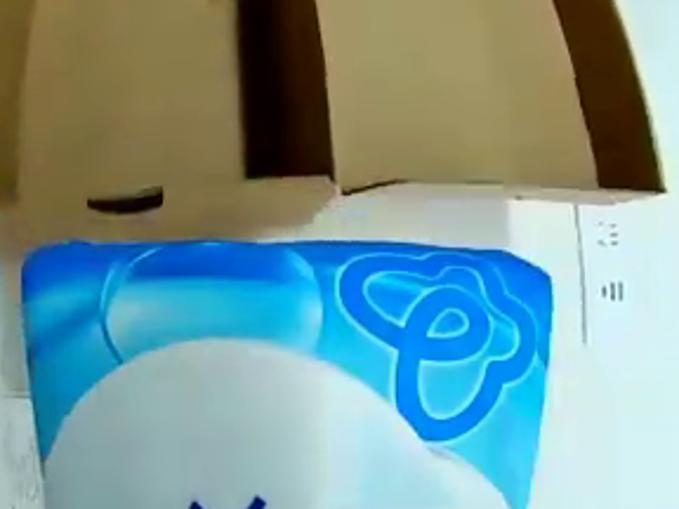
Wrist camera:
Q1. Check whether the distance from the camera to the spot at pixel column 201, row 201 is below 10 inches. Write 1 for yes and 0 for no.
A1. 1

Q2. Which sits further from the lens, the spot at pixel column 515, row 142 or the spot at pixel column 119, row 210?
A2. the spot at pixel column 515, row 142

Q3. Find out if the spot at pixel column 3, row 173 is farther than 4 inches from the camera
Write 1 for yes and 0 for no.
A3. 1

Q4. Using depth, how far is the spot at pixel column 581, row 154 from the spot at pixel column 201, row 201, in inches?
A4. 7.4 inches

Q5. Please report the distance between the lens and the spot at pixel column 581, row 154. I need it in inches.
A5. 9.2 inches

